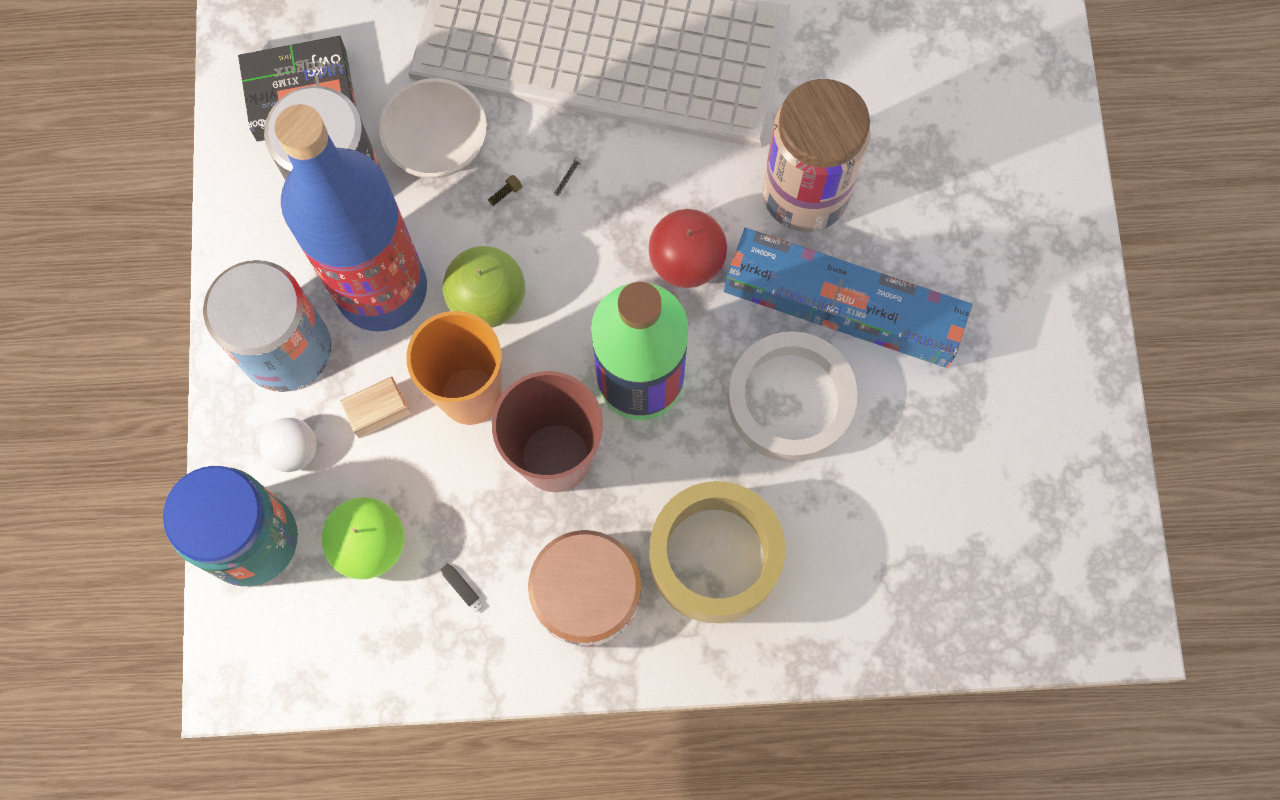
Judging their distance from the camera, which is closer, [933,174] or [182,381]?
[933,174]

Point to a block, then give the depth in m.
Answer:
(375,407), 1.177 m

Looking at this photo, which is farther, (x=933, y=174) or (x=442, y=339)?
(x=933, y=174)

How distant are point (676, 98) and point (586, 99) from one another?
0.07 metres

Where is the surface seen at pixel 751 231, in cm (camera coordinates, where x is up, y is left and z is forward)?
(13.4, -8.9, 120.1)

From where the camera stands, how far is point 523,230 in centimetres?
124.0

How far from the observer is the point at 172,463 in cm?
191.4

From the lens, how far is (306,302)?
1126 mm

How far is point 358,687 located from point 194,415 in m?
0.26

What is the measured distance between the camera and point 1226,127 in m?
2.03

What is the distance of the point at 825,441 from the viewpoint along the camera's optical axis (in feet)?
3.83

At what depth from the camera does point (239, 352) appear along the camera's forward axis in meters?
1.10

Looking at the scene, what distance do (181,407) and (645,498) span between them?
37.76 inches

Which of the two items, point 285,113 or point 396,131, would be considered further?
point 396,131

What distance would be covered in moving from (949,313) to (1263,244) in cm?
100.0

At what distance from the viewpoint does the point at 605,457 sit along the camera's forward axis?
119.0cm

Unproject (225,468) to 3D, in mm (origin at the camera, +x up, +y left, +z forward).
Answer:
(-49, 295, 1074)

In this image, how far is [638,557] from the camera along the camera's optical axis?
3.837 ft
